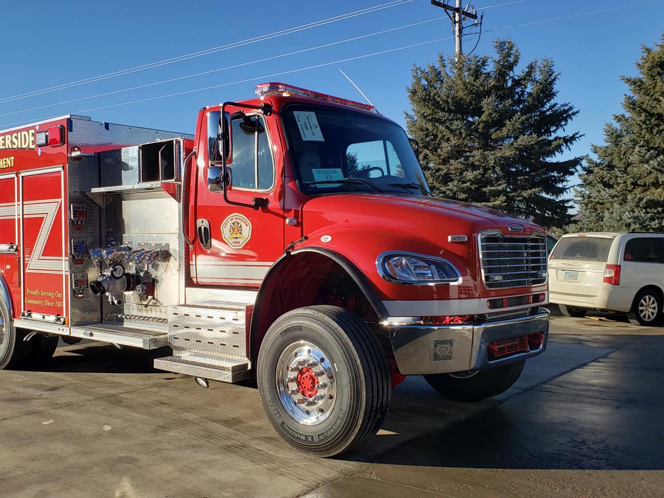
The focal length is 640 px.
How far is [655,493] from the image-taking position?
3.96 metres

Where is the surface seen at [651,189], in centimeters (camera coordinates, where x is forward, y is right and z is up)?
(1968, 961, 178)

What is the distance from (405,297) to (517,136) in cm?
2029

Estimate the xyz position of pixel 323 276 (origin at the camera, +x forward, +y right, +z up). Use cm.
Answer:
(519, -7, -22)

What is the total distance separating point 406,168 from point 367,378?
245cm

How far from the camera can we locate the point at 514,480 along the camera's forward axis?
414 cm

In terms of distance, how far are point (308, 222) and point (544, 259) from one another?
1.98 meters

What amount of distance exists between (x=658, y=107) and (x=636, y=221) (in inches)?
164

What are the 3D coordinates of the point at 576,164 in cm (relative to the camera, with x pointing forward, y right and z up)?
(2403, 903, 311)

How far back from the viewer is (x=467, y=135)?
22.6m

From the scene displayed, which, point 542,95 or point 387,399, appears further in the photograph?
point 542,95

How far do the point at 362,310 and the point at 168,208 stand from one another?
88.5 inches

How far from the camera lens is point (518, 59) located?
23853 mm

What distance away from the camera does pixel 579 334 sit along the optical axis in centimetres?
1043

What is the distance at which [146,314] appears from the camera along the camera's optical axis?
643 centimetres

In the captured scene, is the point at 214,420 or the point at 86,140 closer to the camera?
the point at 214,420

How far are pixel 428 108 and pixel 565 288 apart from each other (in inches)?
527

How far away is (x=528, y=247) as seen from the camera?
16.6ft

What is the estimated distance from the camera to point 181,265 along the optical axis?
5.88 metres

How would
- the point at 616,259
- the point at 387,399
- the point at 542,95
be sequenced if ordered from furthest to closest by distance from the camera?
the point at 542,95, the point at 616,259, the point at 387,399

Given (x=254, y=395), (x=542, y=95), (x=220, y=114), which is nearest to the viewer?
(x=220, y=114)

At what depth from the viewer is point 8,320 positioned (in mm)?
7304
